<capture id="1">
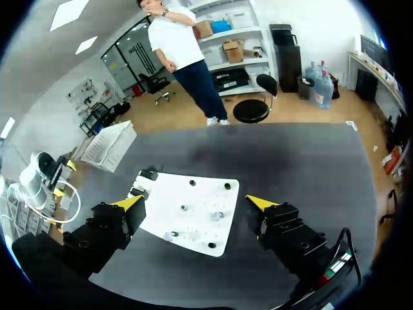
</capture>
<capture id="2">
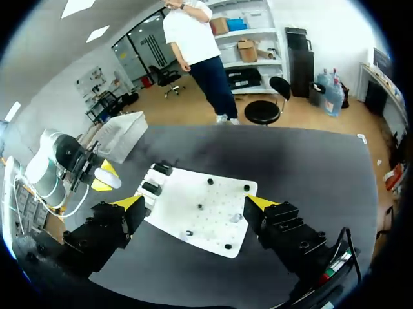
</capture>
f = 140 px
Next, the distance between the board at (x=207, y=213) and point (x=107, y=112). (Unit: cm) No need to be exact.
About 340 cm.

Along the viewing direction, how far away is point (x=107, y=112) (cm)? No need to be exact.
About 264 cm.

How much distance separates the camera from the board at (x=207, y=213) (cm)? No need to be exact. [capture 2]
About 25 cm.

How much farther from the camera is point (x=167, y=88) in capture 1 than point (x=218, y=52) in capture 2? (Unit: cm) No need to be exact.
255 cm.

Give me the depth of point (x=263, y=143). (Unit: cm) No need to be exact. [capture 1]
About 31 cm.

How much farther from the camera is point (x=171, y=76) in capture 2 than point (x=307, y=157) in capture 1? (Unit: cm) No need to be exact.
224 cm.

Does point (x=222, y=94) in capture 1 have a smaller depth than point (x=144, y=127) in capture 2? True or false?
False.

